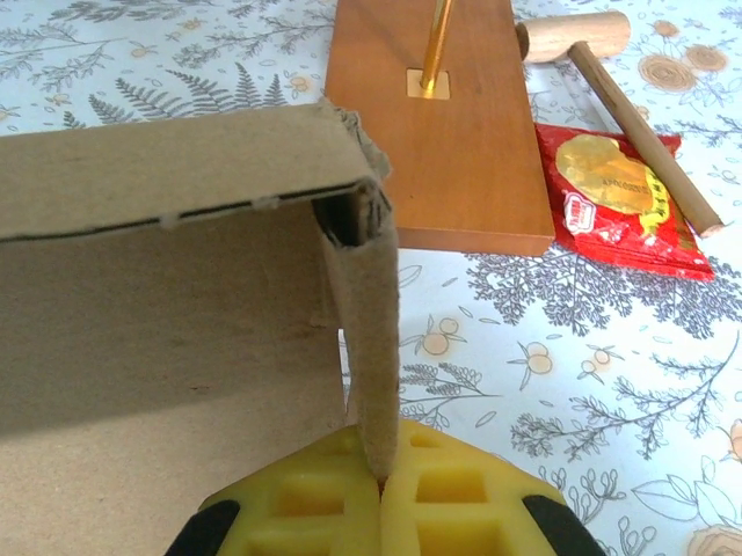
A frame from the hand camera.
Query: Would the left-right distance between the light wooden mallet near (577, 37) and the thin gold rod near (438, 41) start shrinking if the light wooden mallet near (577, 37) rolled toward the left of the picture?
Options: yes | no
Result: yes
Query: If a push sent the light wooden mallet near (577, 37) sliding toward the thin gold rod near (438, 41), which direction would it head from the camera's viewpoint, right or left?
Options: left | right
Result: left
